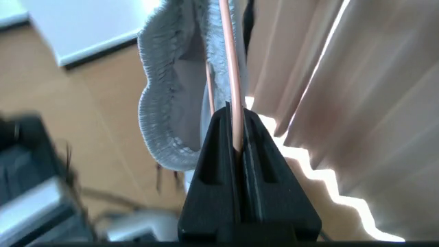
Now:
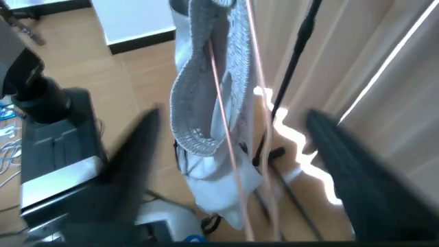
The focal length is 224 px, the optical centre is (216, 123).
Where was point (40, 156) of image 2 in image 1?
out of view
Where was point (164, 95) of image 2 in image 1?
[133, 105]
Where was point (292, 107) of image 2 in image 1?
[257, 95]
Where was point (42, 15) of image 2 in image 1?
out of view
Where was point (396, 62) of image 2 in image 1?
[337, 36]
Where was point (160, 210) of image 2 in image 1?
[143, 220]
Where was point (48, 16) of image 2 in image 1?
out of view
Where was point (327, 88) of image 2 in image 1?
[284, 71]
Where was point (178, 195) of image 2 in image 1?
[161, 202]
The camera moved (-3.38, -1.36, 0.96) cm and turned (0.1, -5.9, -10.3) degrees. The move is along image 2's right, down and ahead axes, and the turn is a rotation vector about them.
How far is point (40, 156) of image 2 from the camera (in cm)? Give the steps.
In image 1: out of view, so can't triangulate
Depth by eye ≈ 43.7 cm
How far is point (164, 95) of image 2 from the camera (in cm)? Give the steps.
In image 1: (133, 105)
Lens distortion: small
With the camera's turn undone = (133, 105) rotated by (-0.1, 5.9, 10.3) degrees = (163, 94)
Shift in x = 163 − 164 = -1 px, too small to triangulate
Depth by eye ≈ 146.7 cm
